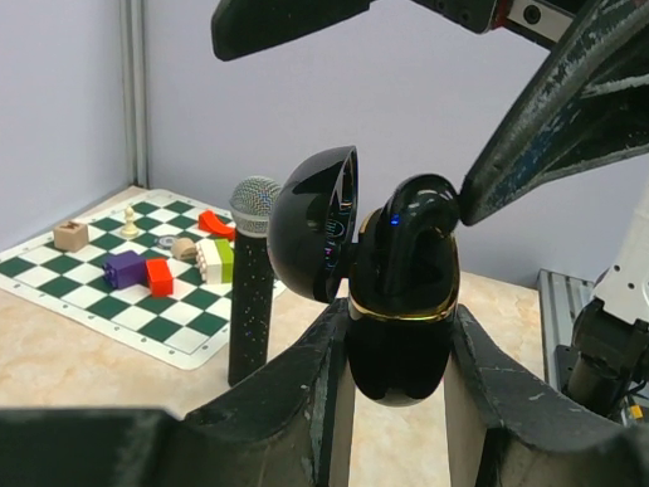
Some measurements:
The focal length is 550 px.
**Question:** In this picture, how far from the camera is the spot at (201, 386)?
[A] 0.331 m [B] 1.821 m [C] 1.032 m [D] 0.585 m
**Answer:** D

**Question:** Depth reading at the spot at (337, 374)?
[A] 0.044 m [B] 0.067 m [C] 0.103 m [D] 0.029 m
**Answer:** C

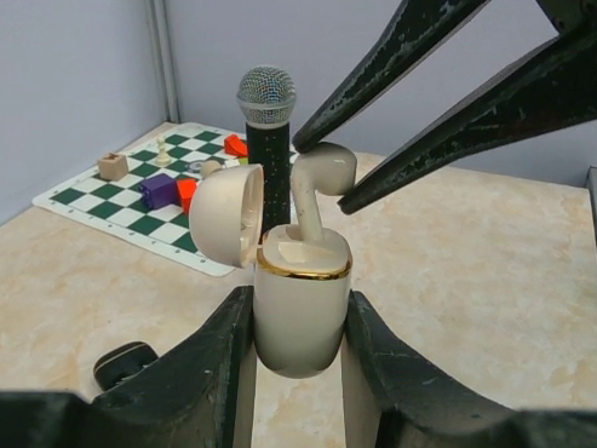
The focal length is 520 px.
**Question:** In this picture, how far from the camera is the spot at (166, 126)?
[A] 1.864 m [B] 7.294 m [C] 0.942 m [D] 3.687 m
**Answer:** C

**Question:** Depth reading at the spot at (156, 326)?
[A] 0.809 m [B] 0.512 m
**Answer:** B

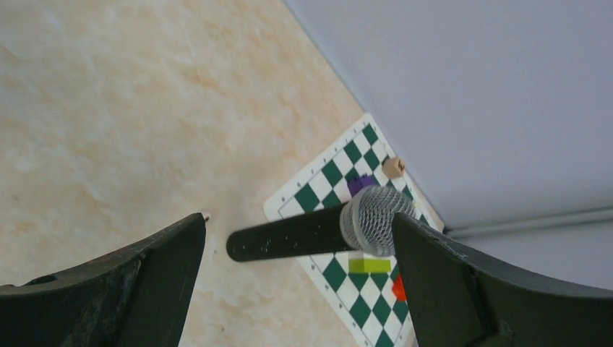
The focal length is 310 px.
**Question:** In this picture, how far from the camera is the spot at (588, 16)?
[A] 1.624 m [B] 0.405 m [C] 0.811 m
**Answer:** B

**Question:** Depth reading at the spot at (306, 142)?
[A] 0.981 m [B] 0.497 m
**Answer:** B

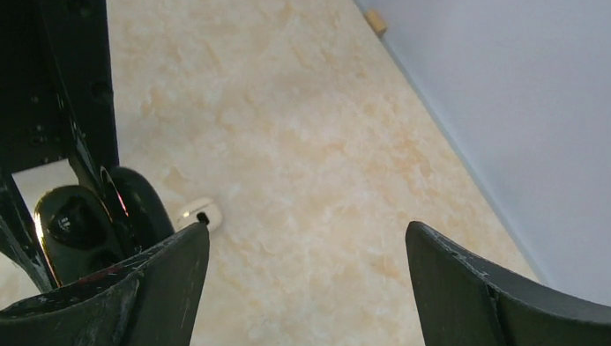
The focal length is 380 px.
**Question:** In this picture, how far from the camera is the spot at (266, 305)?
[A] 0.477 m [B] 0.233 m
**Answer:** A

**Question:** Depth reading at the spot at (570, 299)?
[A] 0.038 m [B] 0.074 m [C] 0.020 m
**Answer:** B

